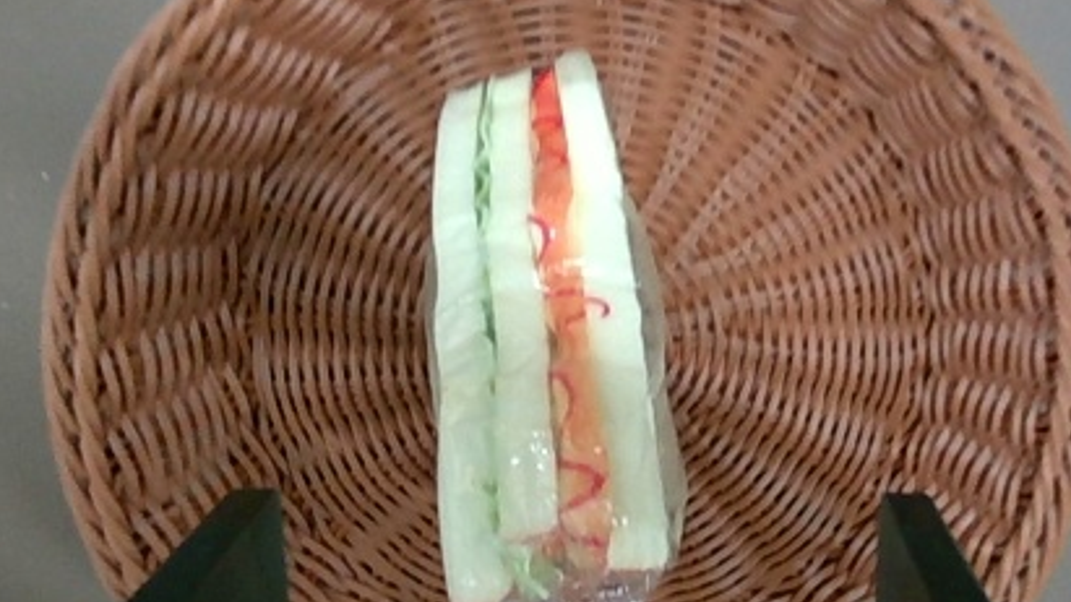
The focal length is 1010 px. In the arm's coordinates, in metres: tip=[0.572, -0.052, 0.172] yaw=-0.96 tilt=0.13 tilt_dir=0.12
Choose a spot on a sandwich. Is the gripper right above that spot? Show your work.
Sandwich: pixel (548, 342)
Going straight down, the gripper lands at: (590, 419)
Error right in the image: about -0.010 m
Error up in the image: about 0.015 m
Image right, in the arm's axes = (cos(yaw), sin(yaw)) = (cos(-0.96), sin(-0.96)) = (0.574, -0.819)
Image up, in the arm's axes = (-sin(yaw), cos(yaw)) = (0.819, 0.574)
Move = error right * image right + error up * image up = -0.010 * (0.574, -0.819) + 0.015 * (0.819, 0.574) = (0.007, 0.017) m
Target = tip + move = (0.572, -0.052) + (0.007, 0.017) = (0.579, -0.035) m
Distance to move = sqrt(0.007^2 + 0.017^2) = 0.018 m
Lined up (within 0.02 m)? 0.018 < 0.02, so yes
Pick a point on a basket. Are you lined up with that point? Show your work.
Basket: pixel (866, 201)
Going straight down, the gripper lands at: (590, 419)
Error right in the image: about 0.087 m
Error up in the image: about 0.038 m
Image right, in the arm's axes = (cos(yaw), sin(yaw)) = (cos(-0.96), sin(-0.96)) = (0.574, -0.819)
Image up, in the arm's axes = (-sin(yaw), cos(yaw)) = (0.819, 0.574)
Move = error right * image right + error up * image up = 0.087 * (0.574, -0.819) + 0.038 * (0.819, 0.574) = (0.081, -0.049) m
Target = tip + move = (0.572, -0.052) + (0.081, -0.049) = (0.653, -0.101) m
Distance to move = sqrt(0.081^2 + (-0.049)^2) = 0.095 m
Lined up (within 0.02 m)? 0.095 >= 0.02, so no
